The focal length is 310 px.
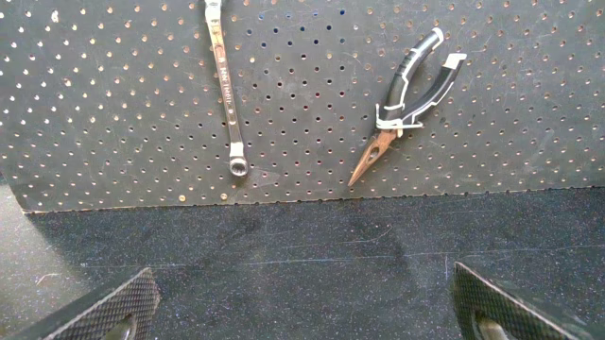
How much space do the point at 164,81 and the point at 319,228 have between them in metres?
0.226

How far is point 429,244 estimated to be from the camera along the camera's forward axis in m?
0.308

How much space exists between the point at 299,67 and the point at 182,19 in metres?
0.120

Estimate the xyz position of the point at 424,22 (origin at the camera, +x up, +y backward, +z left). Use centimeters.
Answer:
(14.4, -29.4, -12.4)

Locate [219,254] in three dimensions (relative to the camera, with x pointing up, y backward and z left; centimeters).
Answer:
(-8.5, -31.2, 7.8)

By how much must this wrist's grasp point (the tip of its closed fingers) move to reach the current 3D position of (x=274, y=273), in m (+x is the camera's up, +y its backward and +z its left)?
(-0.061, -0.191, 0.020)

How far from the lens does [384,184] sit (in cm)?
37.3

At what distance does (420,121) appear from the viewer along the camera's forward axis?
33.8cm

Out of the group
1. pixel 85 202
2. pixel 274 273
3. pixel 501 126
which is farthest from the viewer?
pixel 85 202

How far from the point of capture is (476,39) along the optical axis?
300 millimetres

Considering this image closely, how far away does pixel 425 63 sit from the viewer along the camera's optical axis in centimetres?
31.0

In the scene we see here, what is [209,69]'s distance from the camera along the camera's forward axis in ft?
1.025

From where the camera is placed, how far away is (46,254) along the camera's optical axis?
0.322 m

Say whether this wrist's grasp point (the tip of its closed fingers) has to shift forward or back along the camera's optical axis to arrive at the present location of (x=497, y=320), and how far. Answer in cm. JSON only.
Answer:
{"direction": "back", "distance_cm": 2.6}

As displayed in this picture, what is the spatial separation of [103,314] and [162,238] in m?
0.280

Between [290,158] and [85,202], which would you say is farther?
[85,202]

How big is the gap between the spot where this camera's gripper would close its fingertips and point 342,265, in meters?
0.207

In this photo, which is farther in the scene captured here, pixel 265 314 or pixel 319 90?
pixel 319 90

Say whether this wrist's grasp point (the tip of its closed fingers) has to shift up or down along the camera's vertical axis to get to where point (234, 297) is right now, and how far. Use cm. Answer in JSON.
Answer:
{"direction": "down", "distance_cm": 7.5}

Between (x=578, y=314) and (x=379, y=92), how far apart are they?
25.0 cm

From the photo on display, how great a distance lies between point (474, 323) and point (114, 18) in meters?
0.357

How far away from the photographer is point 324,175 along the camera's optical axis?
36.7cm

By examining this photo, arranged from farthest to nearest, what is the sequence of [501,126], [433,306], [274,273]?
[501,126]
[274,273]
[433,306]

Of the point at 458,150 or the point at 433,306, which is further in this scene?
the point at 458,150

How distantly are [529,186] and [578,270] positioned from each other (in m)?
0.127

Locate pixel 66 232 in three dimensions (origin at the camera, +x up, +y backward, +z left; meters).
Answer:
(-0.072, -0.352, 0.266)

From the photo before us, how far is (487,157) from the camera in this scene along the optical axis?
0.356 m
